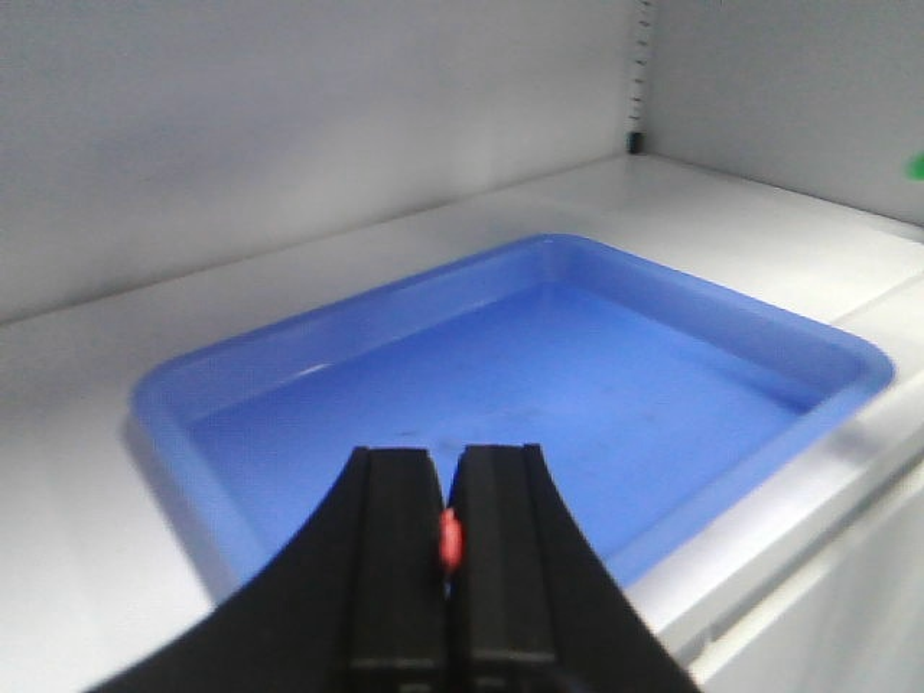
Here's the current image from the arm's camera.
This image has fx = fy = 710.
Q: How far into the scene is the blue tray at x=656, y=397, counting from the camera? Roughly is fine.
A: 395 mm
